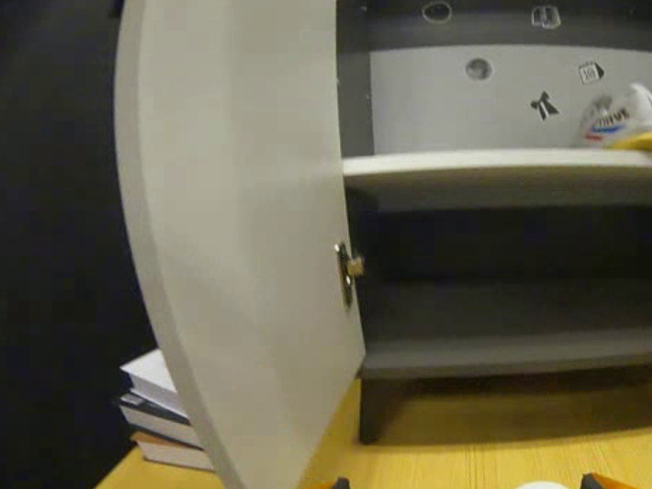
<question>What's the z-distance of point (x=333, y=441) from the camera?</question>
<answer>Estimated at 18.6 in.</answer>
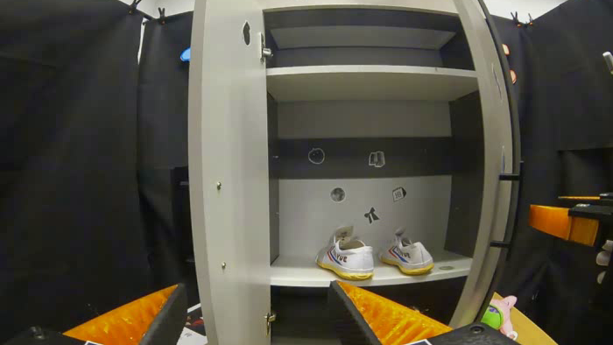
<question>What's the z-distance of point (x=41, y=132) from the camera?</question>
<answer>Estimated at 21.9 in.</answer>
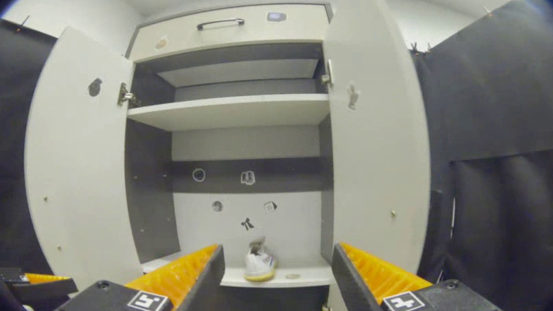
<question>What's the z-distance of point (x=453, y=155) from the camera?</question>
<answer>Estimated at 32.9 in.</answer>
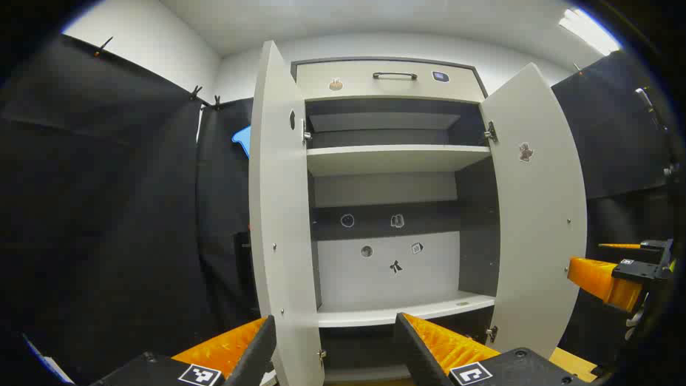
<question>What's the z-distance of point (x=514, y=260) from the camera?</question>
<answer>Estimated at 16.2 in.</answer>
